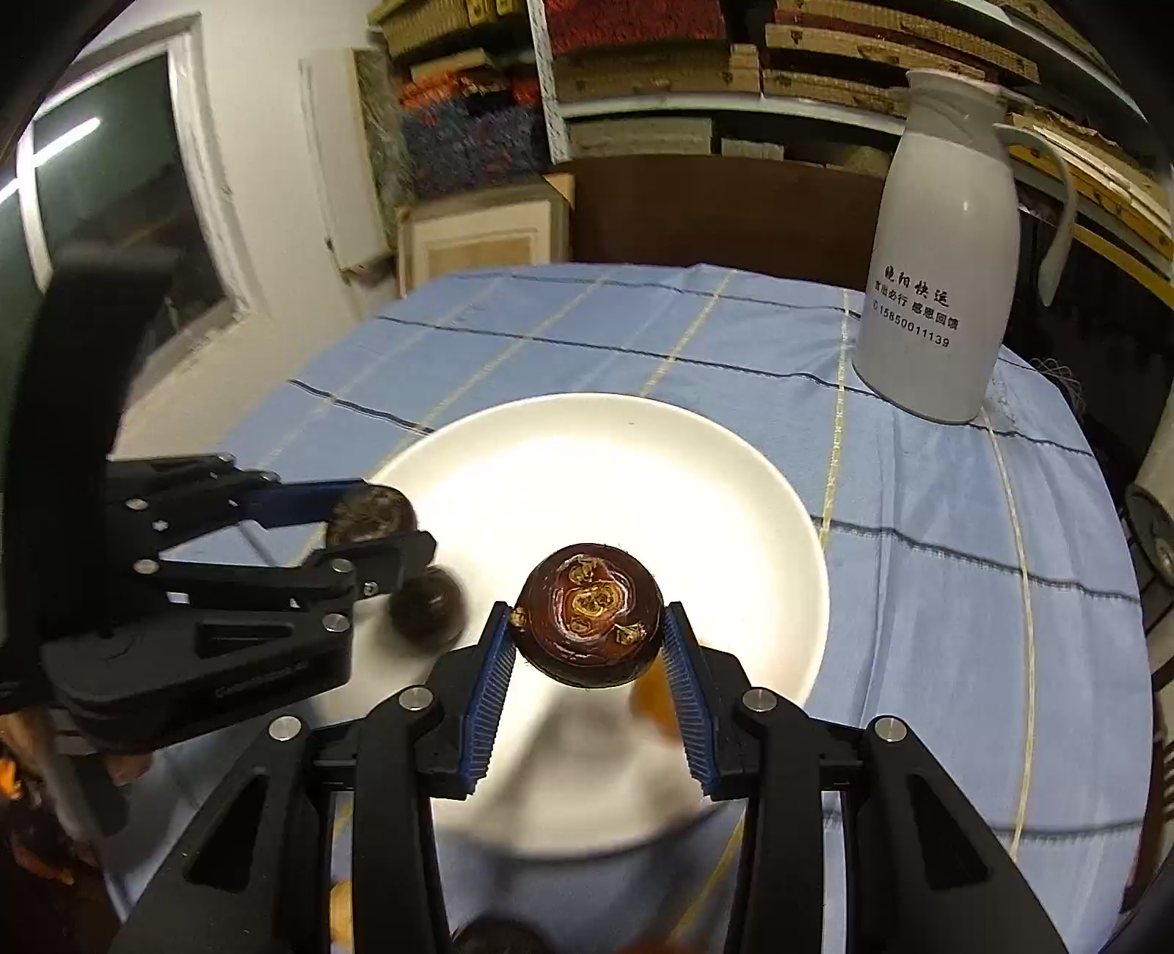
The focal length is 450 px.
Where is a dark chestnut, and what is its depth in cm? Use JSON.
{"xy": [585, 617], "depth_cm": 11.0}
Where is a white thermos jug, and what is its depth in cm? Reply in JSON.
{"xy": [943, 266], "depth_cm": 22.1}
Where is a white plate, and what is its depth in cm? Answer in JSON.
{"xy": [515, 481], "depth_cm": 27.9}
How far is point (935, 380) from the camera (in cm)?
27.7
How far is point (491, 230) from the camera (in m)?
1.123
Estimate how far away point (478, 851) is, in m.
0.142
